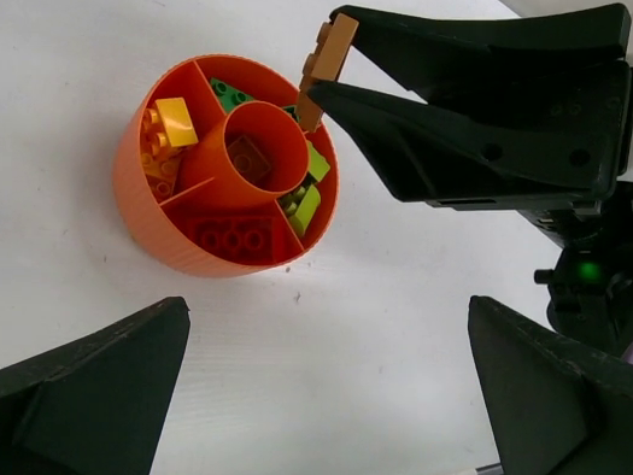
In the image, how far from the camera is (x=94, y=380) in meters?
0.098

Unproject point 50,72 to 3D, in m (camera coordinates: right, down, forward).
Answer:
(-0.191, -0.118, 0.352)

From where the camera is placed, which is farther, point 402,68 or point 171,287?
point 171,287

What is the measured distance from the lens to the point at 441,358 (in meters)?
0.526

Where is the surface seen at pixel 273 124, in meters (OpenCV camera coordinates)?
(-0.029, -0.076, 0.325)

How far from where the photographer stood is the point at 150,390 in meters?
0.124

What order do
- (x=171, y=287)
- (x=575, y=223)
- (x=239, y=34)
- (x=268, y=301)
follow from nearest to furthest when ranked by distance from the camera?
(x=575, y=223)
(x=171, y=287)
(x=268, y=301)
(x=239, y=34)

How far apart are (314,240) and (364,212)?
0.170m

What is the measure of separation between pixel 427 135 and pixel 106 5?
31.7 cm

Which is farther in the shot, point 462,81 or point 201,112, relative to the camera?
point 201,112

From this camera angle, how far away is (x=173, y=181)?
1.110 ft

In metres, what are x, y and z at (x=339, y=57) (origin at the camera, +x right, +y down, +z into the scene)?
(0.010, -0.076, 0.202)

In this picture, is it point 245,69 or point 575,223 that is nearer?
point 575,223

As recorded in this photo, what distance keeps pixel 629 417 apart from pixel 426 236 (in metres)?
0.493

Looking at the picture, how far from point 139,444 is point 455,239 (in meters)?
0.511

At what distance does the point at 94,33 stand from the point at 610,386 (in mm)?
415

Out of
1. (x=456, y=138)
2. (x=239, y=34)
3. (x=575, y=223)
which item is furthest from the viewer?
(x=239, y=34)

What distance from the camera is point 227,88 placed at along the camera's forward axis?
0.349m

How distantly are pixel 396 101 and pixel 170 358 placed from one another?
0.427 ft

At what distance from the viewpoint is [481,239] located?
23.97 inches

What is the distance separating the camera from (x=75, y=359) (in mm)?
95

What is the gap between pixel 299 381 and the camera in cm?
41.8

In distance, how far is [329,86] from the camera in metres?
0.197
